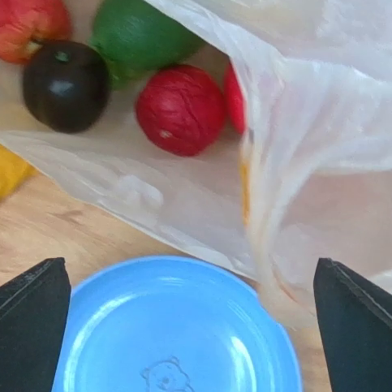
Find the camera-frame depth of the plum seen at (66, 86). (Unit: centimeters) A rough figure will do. 36 cm
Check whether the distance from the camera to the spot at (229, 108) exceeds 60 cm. no
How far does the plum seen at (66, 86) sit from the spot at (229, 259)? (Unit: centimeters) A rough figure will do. 17 cm
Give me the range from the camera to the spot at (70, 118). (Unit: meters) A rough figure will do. 0.38 m
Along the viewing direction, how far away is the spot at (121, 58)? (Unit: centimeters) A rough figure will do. 38 cm
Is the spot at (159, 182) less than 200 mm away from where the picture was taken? no
